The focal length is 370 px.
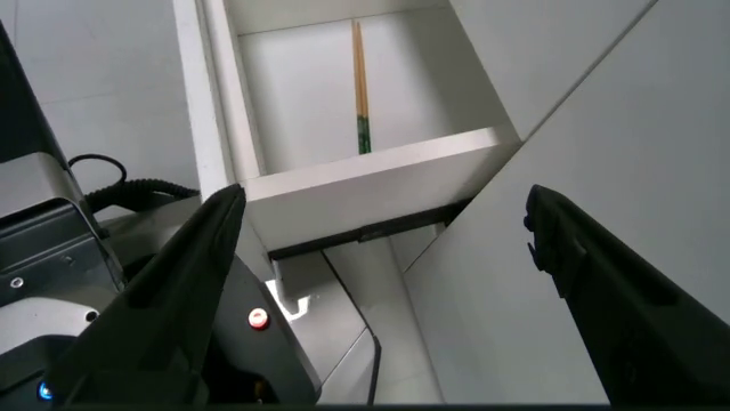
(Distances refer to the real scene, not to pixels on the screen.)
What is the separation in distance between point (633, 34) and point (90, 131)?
3.224ft

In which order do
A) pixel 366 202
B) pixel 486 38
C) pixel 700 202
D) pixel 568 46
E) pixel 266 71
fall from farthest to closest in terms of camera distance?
pixel 266 71, pixel 366 202, pixel 486 38, pixel 568 46, pixel 700 202

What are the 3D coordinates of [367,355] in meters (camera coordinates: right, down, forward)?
(0.008, 0.195, 0.484)

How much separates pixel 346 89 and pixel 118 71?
71.3 cm

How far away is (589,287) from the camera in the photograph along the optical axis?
9.1 centimetres

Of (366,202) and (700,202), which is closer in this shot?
(700,202)

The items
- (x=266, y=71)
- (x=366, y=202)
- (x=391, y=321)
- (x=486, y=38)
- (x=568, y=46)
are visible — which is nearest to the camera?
(x=568, y=46)

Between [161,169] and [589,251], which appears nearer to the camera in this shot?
[589,251]

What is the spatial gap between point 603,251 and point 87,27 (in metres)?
1.222

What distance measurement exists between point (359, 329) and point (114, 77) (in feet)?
2.774

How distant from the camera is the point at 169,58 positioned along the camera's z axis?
0.901 metres

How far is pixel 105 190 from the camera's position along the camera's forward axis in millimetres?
536

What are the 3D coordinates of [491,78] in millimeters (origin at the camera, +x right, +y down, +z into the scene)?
(98, -97, 278)

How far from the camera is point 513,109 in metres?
0.259

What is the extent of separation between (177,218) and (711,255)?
1.892 ft

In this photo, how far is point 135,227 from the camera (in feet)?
1.756

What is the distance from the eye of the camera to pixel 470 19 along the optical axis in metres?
0.285

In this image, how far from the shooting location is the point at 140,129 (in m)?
0.826

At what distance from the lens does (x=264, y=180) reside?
11.00 inches

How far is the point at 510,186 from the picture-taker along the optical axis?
284 millimetres

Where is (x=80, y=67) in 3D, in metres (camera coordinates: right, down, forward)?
(-0.677, -0.335, 0.885)

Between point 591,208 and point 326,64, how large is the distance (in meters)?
0.388

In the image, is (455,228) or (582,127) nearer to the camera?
(582,127)
